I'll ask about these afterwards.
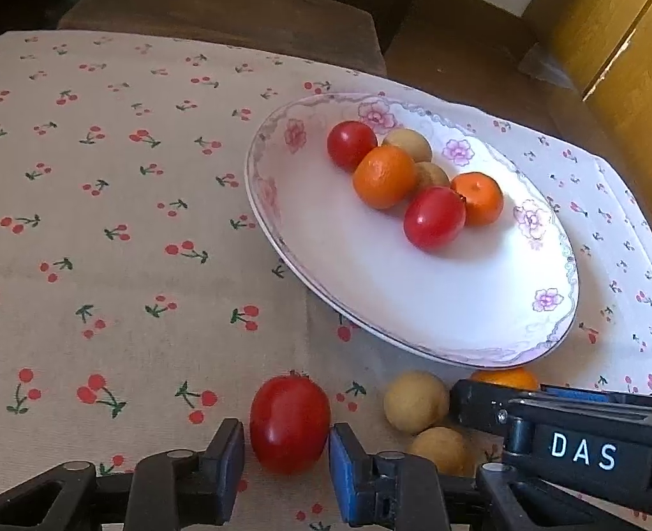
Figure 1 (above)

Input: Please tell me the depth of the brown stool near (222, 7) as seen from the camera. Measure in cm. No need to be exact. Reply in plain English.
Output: It's about 38 cm away.
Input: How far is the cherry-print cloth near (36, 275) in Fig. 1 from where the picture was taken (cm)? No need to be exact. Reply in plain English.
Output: That's 18 cm.
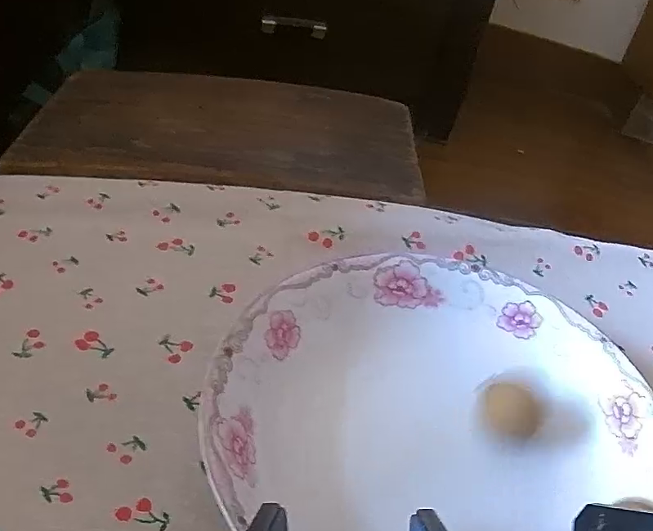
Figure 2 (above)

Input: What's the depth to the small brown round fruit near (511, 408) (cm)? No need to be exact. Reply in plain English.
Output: 25 cm from the camera.
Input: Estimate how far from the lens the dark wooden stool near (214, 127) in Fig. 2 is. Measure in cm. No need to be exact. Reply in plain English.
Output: The dark wooden stool near (214, 127) in Fig. 2 sits about 42 cm away.
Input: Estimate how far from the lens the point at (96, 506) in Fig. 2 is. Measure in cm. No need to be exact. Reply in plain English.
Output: 19 cm, roughly.
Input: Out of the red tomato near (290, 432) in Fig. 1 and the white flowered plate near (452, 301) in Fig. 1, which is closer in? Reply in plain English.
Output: That would be the red tomato.
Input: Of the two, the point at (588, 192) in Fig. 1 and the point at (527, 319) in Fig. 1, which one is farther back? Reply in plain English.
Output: That's the point at (588, 192) in Fig. 1.
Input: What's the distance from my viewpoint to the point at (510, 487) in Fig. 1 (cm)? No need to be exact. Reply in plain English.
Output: About 8 cm.
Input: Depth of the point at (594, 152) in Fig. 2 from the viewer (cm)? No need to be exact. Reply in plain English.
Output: 112 cm from the camera.
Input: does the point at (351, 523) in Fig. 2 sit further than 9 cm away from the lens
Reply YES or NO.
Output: YES
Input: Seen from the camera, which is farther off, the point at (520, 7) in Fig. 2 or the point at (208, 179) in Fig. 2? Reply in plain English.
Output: The point at (520, 7) in Fig. 2 is the more distant one.
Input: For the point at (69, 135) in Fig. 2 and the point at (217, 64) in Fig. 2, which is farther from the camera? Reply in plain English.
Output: The point at (217, 64) in Fig. 2 sits farther back.
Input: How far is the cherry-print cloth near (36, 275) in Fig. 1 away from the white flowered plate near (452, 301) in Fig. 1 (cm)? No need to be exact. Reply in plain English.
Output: Roughly 20 cm in a straight line.
